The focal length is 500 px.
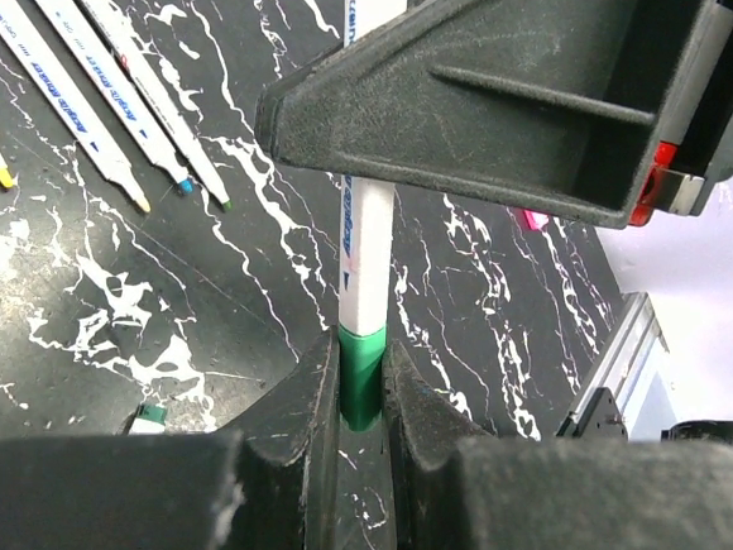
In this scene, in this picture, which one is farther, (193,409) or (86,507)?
(193,409)

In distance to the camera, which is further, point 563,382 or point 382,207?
point 563,382

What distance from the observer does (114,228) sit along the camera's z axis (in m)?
0.22

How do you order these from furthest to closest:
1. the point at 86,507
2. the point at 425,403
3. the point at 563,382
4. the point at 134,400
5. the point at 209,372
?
the point at 563,382
the point at 209,372
the point at 134,400
the point at 425,403
the point at 86,507

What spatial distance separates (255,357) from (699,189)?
8.10 inches

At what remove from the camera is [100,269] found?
0.21 metres

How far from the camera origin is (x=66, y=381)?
19.7 centimetres

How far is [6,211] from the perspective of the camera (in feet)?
0.64

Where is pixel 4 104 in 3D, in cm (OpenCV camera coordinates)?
(-14.8, -7.0, 20.3)

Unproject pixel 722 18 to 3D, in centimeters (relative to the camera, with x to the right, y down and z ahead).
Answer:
(7.5, -5.4, 10.5)

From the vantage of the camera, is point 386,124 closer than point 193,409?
Yes

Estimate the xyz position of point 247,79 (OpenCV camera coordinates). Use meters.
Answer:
(-0.069, -0.113, 0.287)

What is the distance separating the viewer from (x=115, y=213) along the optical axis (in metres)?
0.22

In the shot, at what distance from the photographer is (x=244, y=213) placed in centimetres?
26.8

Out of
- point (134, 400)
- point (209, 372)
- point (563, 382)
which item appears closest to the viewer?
point (134, 400)

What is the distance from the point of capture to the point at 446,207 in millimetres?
391

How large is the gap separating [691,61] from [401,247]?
25.0cm

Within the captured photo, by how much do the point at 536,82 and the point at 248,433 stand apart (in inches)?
3.67

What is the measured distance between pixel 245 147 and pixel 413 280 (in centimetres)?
14.4

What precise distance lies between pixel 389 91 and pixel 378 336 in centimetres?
5.9

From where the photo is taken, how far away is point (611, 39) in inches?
4.35

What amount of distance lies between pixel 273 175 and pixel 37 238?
12.5 cm

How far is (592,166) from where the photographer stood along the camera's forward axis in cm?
11.7
